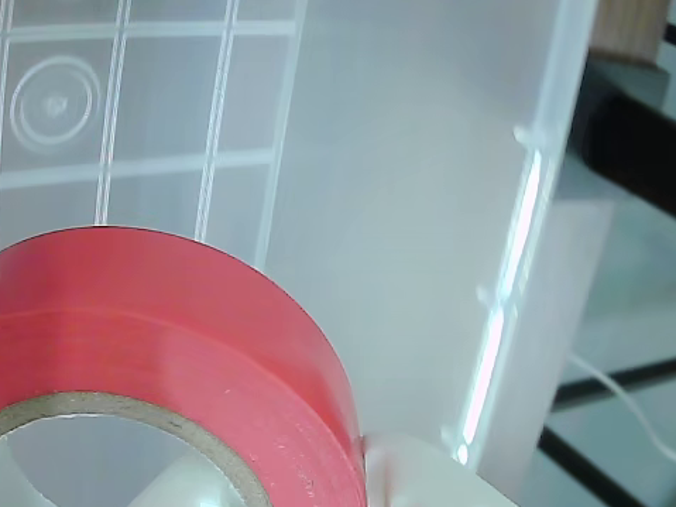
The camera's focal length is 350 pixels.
Of point (x=424, y=336) and point (x=107, y=154), the more remote from the camera is point (x=424, y=336).
Looking through the camera, point (x=408, y=212) is about 28.9 centimeters away.
Point (x=199, y=216) appears at a camera distance of 23.9 centimeters.
Point (x=264, y=249) sits 25.8 centimeters from the camera.
A straight line from point (x=89, y=177) to point (x=264, y=249) would be 11.0 centimeters long.
Point (x=89, y=177) has a depth from the camera of 21.3 centimeters.
